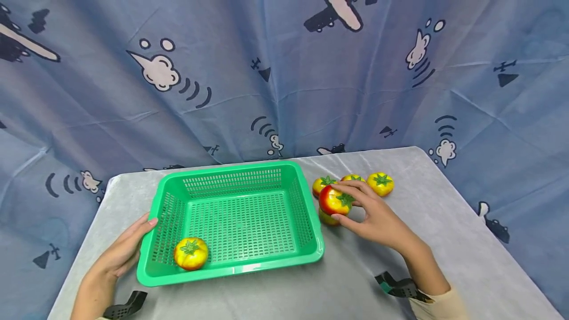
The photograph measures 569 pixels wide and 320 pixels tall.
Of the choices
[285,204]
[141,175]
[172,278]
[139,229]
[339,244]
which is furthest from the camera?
[141,175]

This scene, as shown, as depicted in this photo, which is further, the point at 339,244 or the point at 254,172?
the point at 254,172

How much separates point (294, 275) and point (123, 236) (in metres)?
0.358

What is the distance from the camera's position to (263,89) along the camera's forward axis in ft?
1.602

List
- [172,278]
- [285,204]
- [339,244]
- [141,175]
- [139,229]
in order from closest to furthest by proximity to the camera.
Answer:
[172,278] < [139,229] < [339,244] < [285,204] < [141,175]

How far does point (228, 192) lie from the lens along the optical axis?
594mm

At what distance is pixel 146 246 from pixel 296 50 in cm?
54.4

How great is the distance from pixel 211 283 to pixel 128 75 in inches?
19.93

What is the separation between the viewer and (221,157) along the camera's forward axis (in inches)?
26.26

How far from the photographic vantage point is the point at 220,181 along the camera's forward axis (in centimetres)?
59.0

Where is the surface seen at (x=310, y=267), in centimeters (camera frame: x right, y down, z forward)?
(7.8, 26.5, 47.6)

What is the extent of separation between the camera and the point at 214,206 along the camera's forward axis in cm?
57.9

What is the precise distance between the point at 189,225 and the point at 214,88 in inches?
14.99

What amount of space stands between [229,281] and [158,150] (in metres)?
0.428

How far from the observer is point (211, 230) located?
0.536 m

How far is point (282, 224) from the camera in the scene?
1.772 ft

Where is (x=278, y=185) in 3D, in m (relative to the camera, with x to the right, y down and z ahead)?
(0.009, 0.078, 0.589)

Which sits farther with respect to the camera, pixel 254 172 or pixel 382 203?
pixel 254 172

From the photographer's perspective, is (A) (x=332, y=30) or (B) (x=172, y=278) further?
(A) (x=332, y=30)

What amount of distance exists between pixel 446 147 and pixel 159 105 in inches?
30.75

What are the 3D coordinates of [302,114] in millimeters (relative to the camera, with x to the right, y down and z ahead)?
(77, -144, 604)

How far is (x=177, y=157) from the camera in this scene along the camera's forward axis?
0.648 metres

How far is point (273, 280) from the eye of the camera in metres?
0.455
